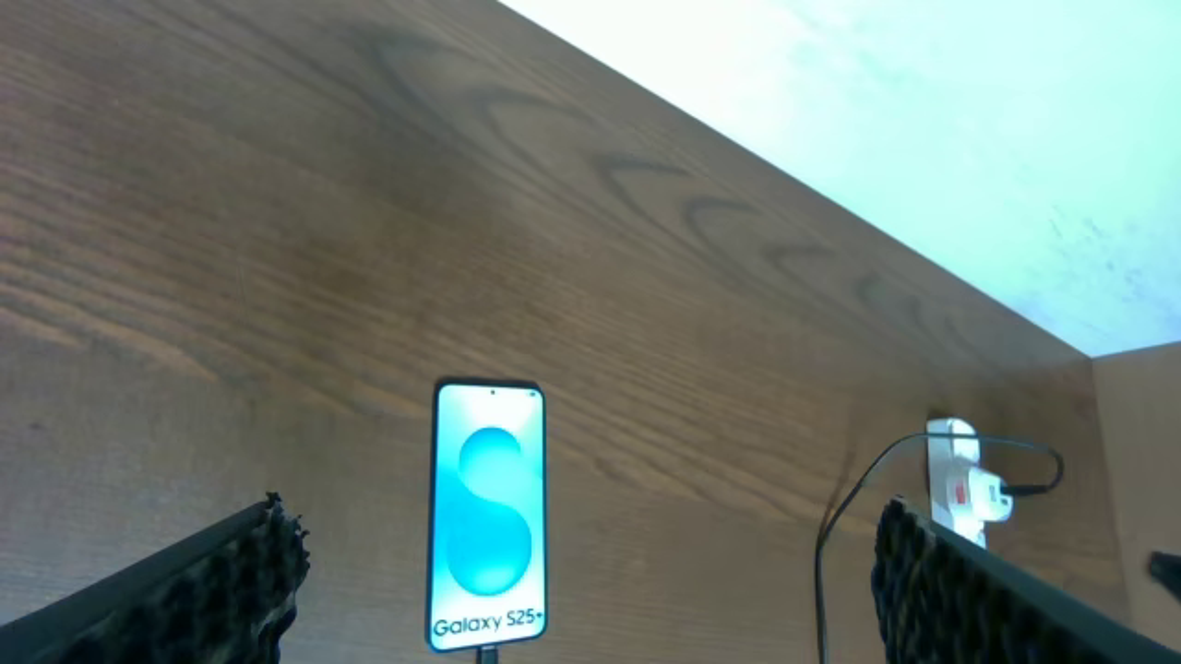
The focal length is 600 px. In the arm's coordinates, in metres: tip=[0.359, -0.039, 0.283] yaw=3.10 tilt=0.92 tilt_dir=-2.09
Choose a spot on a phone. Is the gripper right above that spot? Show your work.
Phone: pixel (486, 556)
Going straight down, the gripper lands at: (318, 535)
Error right in the image ≈ 0.095 m
Error up in the image ≈ -0.010 m
Image right, in the arm's axes = (cos(yaw), sin(yaw)) = (cos(3.10), sin(3.10)) = (-0.999, 0.042)
Image up, in the arm's axes = (-sin(yaw), cos(yaw)) = (-0.042, -0.999)
Move = error right × image right + error up × image up = 0.095 × (-0.999, 0.042) + (-0.010) × (-0.042, -0.999) = (-0.094, 0.014) m
New position = tip + move = (0.359, -0.039) + (-0.094, 0.014) = (0.265, -0.025) m
Distance to move = √((-0.094)² + 0.014²) = 0.095 m
Lined up (within 0.02 m)? 0.095 ≥ 0.02, so no
